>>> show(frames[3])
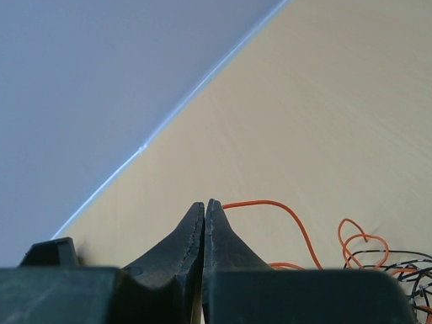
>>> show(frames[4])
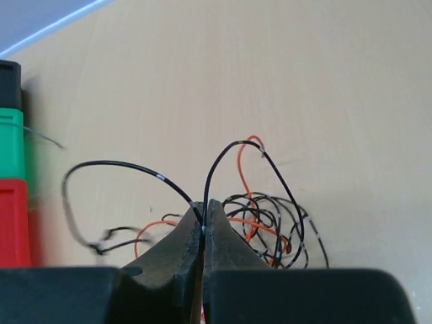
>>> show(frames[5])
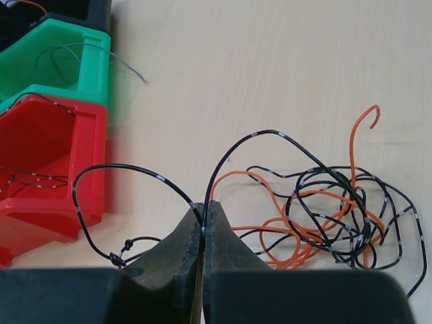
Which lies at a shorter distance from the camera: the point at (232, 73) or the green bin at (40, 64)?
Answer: The point at (232, 73), I think.
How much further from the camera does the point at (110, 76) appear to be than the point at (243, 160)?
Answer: 14.7 cm behind.
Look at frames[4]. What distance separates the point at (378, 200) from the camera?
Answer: I'd say 20.0 cm.
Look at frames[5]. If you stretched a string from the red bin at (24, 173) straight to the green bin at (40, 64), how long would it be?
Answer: I get 13.8 cm.
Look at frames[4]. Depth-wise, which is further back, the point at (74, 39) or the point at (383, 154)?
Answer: The point at (74, 39).
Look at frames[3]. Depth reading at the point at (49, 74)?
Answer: Close to 59.6 cm.
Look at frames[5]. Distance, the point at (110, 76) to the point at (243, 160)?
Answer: Roughly 23.4 cm in a straight line.
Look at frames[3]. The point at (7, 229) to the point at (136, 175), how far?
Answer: Somewhere around 38.1 cm.
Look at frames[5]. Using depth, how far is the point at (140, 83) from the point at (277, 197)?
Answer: My estimate is 21.9 cm.
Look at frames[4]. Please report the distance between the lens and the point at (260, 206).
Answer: Close to 23.3 cm.
